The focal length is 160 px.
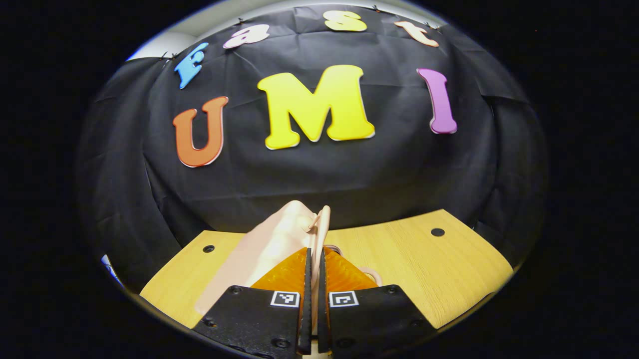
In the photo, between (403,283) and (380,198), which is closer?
(403,283)

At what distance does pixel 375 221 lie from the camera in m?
0.544

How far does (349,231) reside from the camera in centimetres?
52.4

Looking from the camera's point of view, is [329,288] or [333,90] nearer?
[329,288]

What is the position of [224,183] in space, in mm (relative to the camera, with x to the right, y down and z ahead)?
(-342, 2, 512)

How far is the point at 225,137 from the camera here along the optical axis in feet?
1.529

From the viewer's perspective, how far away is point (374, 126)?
432 millimetres

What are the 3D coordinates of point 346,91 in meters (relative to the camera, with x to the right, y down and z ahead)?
(0.085, -0.312, 0.403)

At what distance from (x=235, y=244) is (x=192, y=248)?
0.211 meters

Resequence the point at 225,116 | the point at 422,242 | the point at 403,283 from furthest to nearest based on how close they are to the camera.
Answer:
the point at 225,116 > the point at 422,242 > the point at 403,283

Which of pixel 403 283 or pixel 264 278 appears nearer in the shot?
pixel 264 278

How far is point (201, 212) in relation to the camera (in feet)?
1.816

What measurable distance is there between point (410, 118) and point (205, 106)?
733 mm

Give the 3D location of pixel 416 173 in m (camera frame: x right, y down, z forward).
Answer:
(0.337, -0.035, 0.474)

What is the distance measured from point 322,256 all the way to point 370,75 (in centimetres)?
55.6

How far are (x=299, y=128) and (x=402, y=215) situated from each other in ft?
1.644

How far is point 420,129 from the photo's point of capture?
1.390 feet

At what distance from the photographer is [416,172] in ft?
1.549

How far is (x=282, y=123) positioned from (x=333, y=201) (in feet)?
1.054

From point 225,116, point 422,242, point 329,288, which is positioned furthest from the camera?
point 225,116

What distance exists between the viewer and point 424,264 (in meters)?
0.301

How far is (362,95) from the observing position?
404 mm

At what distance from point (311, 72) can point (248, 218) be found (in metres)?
0.623
